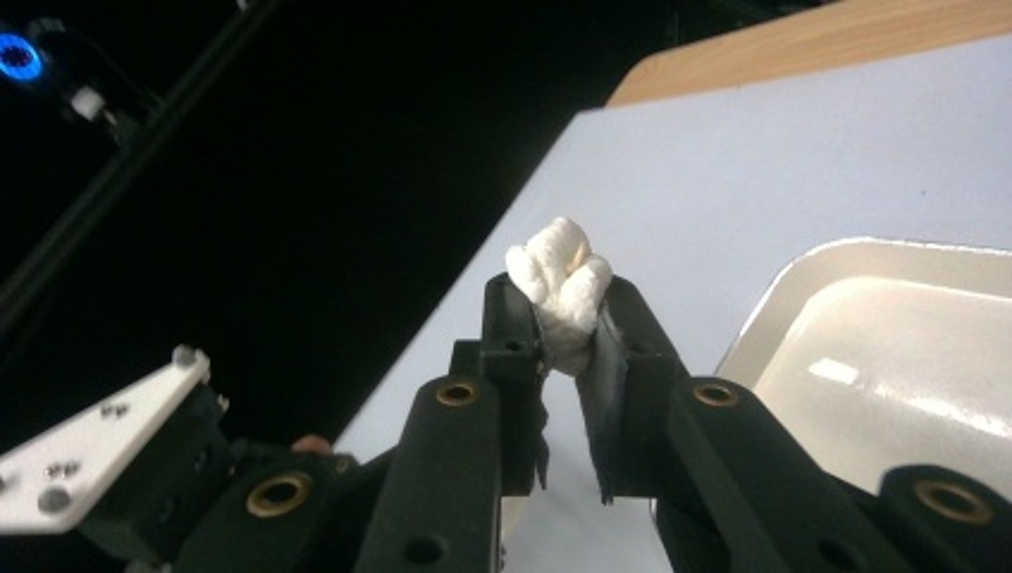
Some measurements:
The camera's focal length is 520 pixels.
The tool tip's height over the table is 147 millimetres.
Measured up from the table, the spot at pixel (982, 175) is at 0 millimetres.
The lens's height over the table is 210 millimetres.
